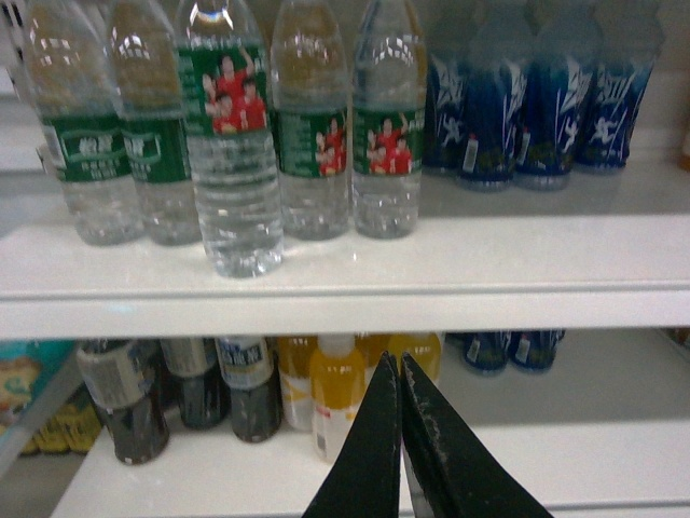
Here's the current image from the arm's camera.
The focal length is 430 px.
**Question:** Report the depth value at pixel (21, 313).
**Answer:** 322 mm

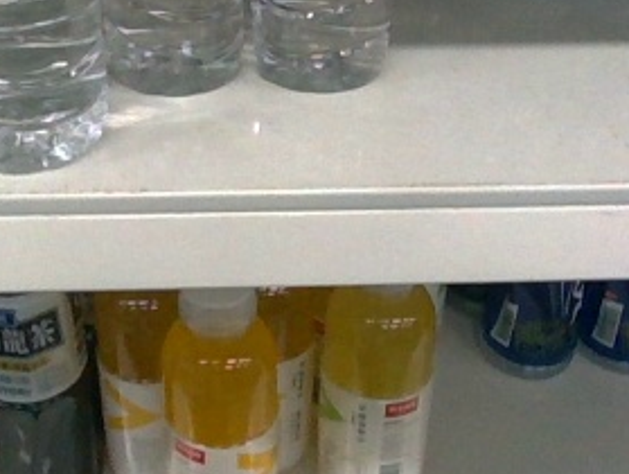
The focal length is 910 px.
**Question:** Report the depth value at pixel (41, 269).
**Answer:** 326 mm

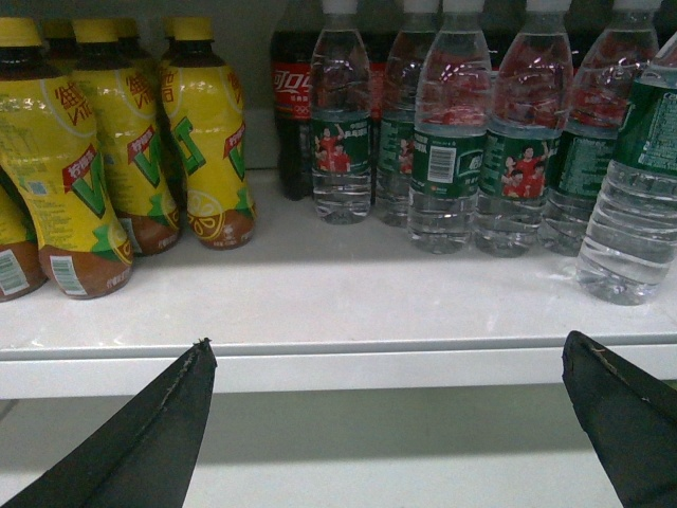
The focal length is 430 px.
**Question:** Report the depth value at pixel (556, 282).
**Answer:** 373 mm

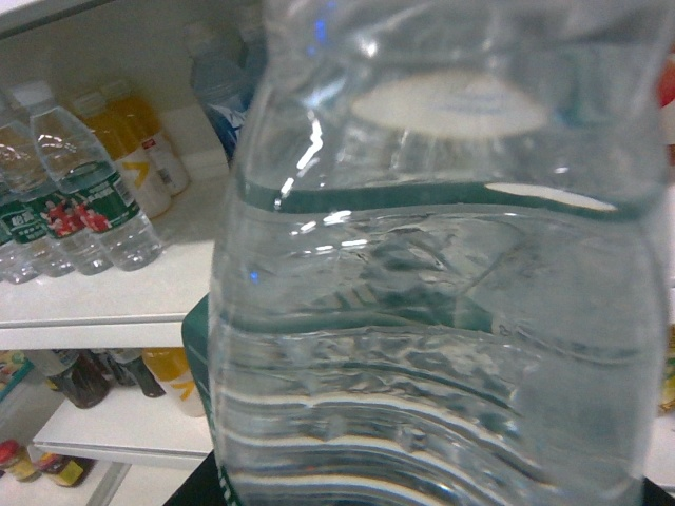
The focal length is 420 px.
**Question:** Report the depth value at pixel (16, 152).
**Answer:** 460 mm

